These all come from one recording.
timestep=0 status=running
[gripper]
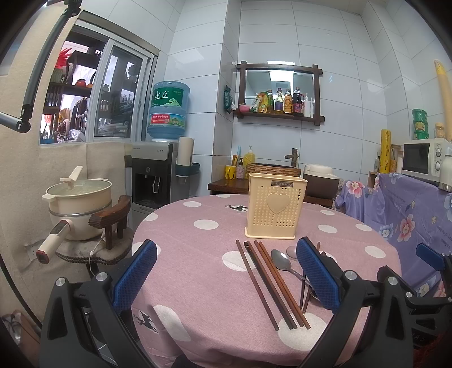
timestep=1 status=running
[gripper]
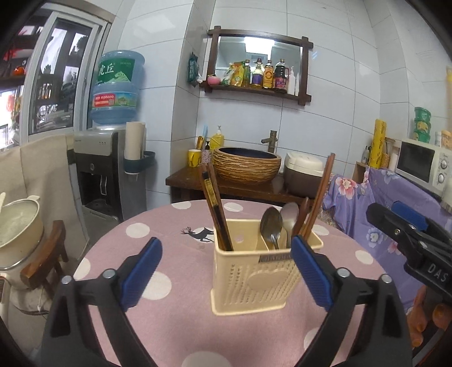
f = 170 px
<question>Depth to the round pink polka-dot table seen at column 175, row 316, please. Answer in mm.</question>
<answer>216mm.</answer>
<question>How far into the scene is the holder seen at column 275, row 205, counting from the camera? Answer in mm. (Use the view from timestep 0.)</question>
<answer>396mm.</answer>
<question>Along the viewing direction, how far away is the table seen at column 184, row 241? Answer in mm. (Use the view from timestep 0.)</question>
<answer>377mm.</answer>
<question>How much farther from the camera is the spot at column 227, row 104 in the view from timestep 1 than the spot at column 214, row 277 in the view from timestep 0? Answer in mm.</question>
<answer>846mm.</answer>
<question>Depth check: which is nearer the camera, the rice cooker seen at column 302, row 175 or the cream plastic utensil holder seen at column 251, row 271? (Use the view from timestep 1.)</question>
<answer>The cream plastic utensil holder.</answer>
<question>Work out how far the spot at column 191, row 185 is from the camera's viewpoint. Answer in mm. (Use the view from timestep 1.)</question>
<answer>838mm.</answer>
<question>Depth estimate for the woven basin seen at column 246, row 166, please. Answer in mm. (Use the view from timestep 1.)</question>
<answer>806mm.</answer>
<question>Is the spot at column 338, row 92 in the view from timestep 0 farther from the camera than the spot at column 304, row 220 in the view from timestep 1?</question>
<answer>Yes.</answer>
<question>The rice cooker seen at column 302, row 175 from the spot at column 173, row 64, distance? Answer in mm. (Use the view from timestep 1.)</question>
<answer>855mm.</answer>
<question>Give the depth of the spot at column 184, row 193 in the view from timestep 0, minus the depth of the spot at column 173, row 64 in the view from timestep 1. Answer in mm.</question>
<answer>466mm.</answer>
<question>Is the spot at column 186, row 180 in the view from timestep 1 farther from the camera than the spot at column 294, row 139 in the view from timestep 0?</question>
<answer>No.</answer>
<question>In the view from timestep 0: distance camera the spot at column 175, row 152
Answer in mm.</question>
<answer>967mm.</answer>
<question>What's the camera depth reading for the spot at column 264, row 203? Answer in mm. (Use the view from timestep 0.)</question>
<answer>397mm.</answer>
